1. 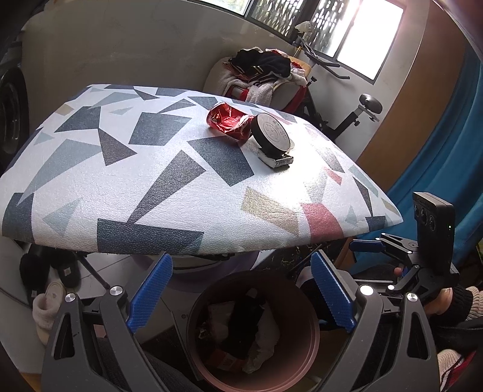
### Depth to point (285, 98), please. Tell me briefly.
43.7 in.

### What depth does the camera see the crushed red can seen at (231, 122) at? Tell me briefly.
Roughly 14.2 in.

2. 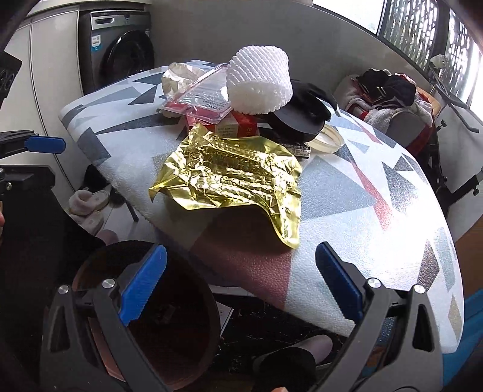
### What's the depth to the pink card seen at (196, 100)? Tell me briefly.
Around 9.1 in.

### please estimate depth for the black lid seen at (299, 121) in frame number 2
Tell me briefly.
8.7 in or so.

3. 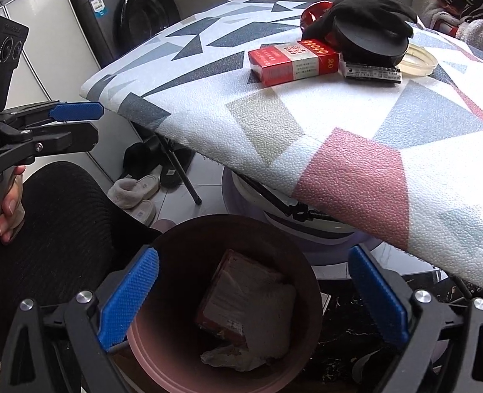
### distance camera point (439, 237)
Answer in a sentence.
It's 4.3 in away.

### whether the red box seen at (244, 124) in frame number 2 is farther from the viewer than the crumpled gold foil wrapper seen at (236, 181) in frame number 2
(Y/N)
Y.

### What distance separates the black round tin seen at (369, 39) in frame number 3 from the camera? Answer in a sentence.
I'd estimate 7.1 in.

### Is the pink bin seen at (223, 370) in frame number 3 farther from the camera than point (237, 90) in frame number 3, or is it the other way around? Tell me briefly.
The pink bin seen at (223, 370) in frame number 3.

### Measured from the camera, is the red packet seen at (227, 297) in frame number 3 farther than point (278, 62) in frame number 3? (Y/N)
Y.

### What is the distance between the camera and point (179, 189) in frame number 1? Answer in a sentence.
That's 8.9 in.

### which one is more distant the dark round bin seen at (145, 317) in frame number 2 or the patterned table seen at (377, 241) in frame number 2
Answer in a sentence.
The dark round bin is further.

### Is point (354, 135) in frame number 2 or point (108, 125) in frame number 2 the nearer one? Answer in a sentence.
Point (108, 125) in frame number 2 is closer.

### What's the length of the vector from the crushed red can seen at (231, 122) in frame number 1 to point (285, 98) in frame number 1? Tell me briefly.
~38.6 in

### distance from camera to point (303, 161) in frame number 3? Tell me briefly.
Roughly 6.3 in from the viewpoint.

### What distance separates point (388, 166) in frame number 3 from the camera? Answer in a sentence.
It's roughly 5.5 in from the lens.

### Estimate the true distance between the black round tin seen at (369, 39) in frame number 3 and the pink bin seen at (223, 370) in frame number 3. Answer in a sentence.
It comes to 19.9 in.

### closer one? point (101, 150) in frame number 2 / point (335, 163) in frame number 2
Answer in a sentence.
Point (101, 150) in frame number 2 is nearer.

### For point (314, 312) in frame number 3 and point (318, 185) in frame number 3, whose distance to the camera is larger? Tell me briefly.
Looks like point (314, 312) in frame number 3.

